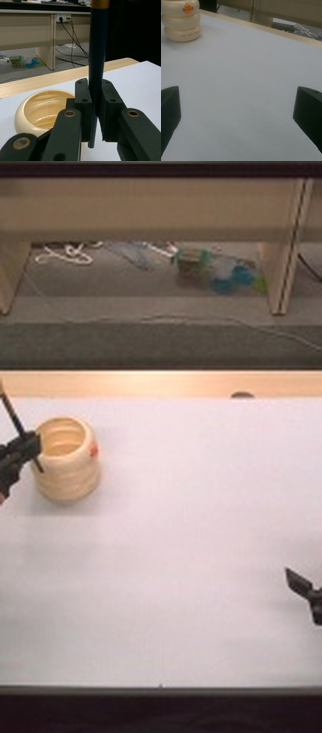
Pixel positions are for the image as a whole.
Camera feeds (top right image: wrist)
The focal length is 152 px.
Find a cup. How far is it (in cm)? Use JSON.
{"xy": [180, 21], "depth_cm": 36.8}
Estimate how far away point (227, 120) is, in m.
0.22
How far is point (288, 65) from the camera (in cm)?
32.7
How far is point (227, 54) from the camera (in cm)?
36.1
